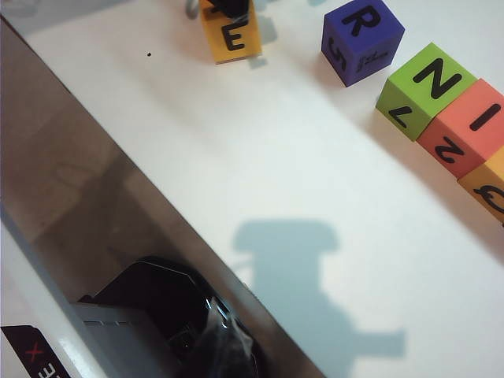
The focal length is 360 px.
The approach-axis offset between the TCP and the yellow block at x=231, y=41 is 0.313 m.
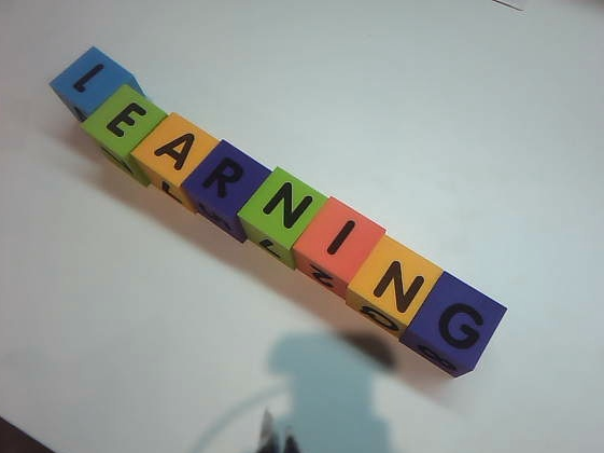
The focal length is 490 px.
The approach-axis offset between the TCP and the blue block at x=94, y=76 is 0.362 m.
